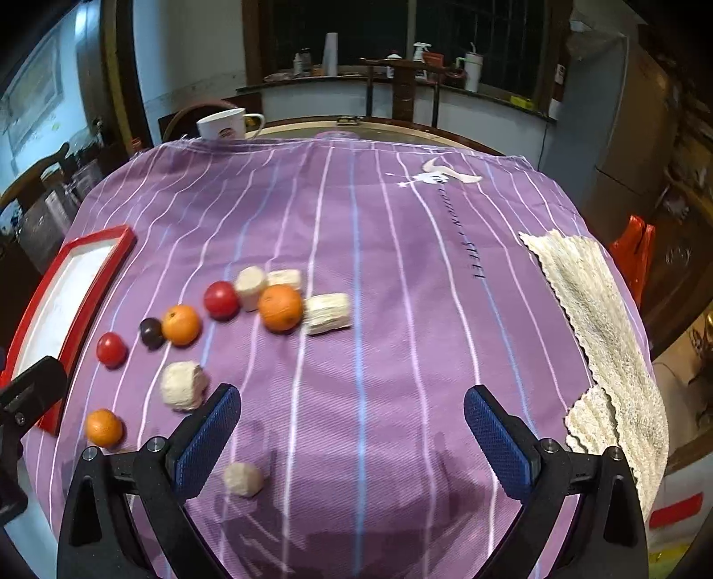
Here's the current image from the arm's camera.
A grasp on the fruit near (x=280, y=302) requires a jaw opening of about 1.3 inches.
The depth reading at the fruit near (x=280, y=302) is 7.8 inches.
